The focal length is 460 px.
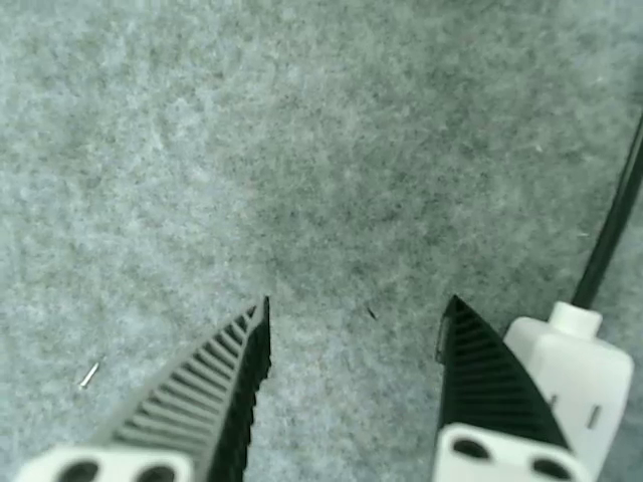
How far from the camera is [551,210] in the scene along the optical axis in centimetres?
11.3

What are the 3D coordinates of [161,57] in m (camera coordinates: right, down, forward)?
(-0.035, -0.041, 0.106)

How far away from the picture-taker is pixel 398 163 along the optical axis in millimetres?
110

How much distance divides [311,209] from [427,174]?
29 millimetres

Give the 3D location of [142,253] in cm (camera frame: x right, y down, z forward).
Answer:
(-4.3, 0.4, 11.5)

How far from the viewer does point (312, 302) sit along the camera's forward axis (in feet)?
0.39

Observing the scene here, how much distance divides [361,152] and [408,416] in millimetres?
72

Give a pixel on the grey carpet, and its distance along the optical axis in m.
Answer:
[302, 152], 0.109 m

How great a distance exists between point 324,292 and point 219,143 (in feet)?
0.15

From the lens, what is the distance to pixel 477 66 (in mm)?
105

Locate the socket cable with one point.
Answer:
[615, 226]

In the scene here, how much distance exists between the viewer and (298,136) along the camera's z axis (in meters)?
0.11

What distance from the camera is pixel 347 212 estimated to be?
11.2cm

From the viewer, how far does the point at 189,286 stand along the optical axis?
0.12 metres

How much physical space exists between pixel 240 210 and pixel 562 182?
78mm

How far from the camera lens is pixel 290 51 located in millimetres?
105
